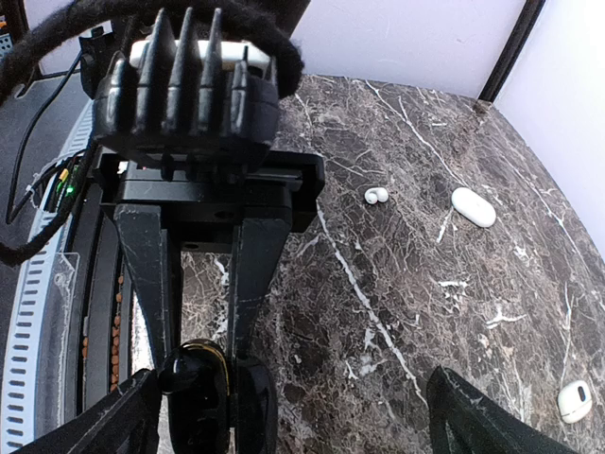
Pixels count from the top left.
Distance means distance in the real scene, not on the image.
pixel (492, 183) to pixel (285, 441) dist: 45.4 centimeters
sensor-to-pixel (240, 255) distance: 11.9 centimeters
camera range to pixel (217, 226): 14.2 centimeters
depth of pixel (285, 441): 20.8 centimeters
